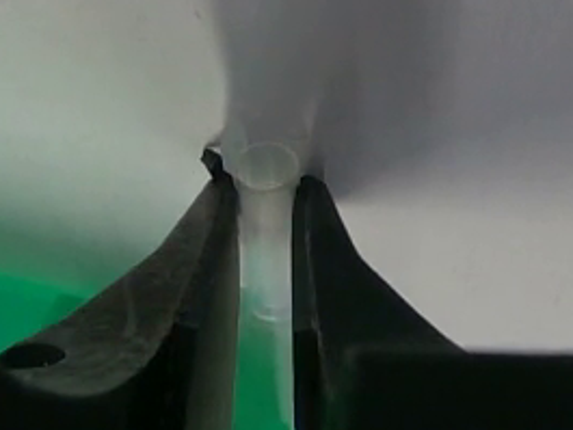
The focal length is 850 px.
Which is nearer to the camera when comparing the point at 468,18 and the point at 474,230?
the point at 468,18

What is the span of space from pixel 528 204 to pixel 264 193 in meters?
0.044

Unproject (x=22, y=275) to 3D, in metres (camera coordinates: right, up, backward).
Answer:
(-0.066, -0.015, -0.219)

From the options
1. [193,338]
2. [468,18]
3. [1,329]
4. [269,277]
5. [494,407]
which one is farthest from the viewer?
[1,329]

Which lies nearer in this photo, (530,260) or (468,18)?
(468,18)

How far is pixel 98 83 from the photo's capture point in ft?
0.468

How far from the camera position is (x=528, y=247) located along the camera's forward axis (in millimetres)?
145

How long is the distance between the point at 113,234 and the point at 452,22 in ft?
0.334

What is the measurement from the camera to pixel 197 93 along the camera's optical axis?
0.137 meters

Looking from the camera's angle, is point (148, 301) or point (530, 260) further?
point (530, 260)

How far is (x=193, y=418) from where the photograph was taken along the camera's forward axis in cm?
8.0

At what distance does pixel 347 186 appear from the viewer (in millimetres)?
146

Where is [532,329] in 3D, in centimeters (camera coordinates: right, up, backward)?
(4.8, -2.2, -16.7)

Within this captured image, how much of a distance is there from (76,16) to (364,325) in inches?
2.85

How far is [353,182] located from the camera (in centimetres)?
14.4

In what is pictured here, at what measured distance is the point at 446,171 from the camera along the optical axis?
0.134m

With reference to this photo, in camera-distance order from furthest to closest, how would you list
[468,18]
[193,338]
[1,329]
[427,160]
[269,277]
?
[1,329] → [269,277] → [427,160] → [468,18] → [193,338]

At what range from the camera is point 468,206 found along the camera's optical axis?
14.0 centimetres

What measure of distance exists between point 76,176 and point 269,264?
0.042 metres

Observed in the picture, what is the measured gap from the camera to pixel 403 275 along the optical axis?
0.165 metres

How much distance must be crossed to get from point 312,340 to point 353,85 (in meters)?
0.051

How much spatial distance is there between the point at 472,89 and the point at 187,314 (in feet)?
0.174

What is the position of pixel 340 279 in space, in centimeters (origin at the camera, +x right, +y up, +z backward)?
(0.6, -0.7, -10.0)
